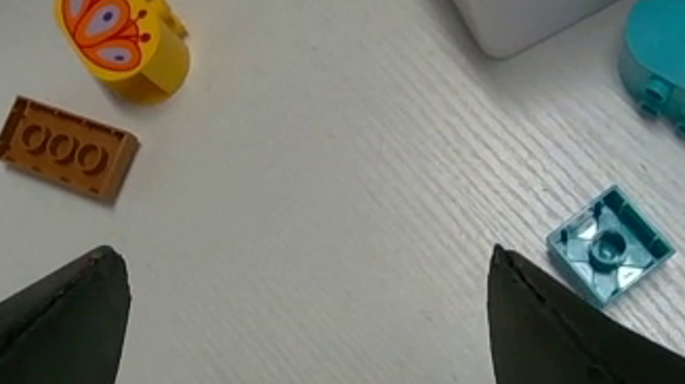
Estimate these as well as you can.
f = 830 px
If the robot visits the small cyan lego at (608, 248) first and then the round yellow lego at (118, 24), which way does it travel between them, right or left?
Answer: left
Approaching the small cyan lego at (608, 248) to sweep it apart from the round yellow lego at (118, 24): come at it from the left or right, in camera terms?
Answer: left
